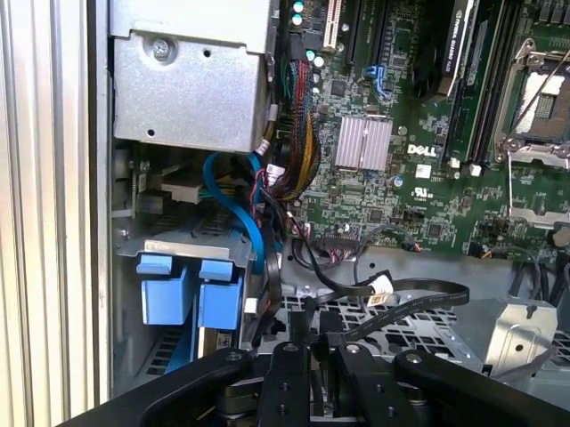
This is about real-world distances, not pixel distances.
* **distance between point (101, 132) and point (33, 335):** 31.7 cm
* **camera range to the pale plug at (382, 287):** 21.9 cm
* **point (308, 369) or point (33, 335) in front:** point (308, 369)
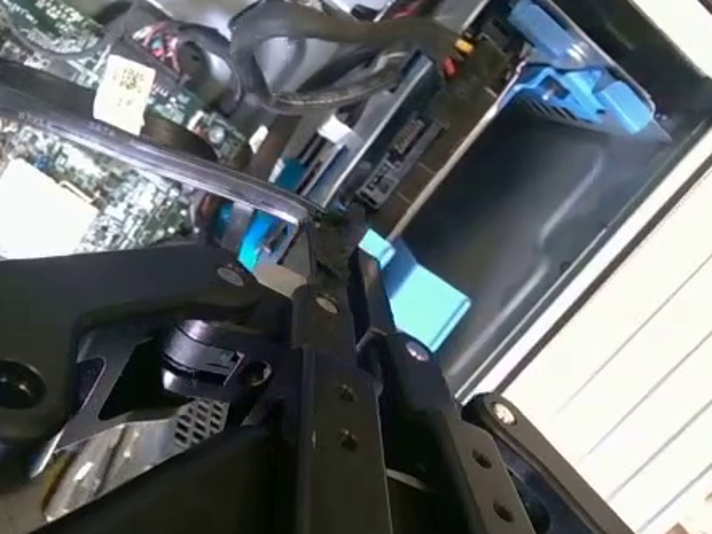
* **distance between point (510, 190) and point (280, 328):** 16.9 cm
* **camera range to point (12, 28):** 27.2 cm
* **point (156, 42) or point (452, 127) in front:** point (452, 127)
